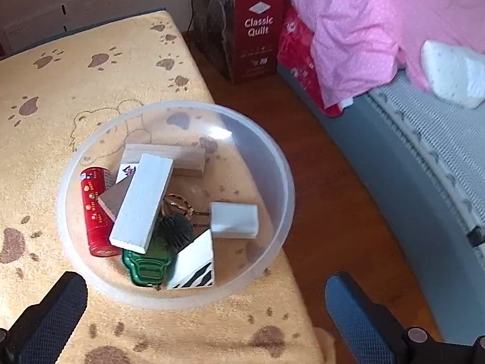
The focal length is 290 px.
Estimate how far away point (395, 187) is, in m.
0.92
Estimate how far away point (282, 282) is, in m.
0.25
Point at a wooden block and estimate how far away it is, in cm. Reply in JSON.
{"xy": [139, 211], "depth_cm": 23.6}
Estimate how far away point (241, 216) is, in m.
0.26
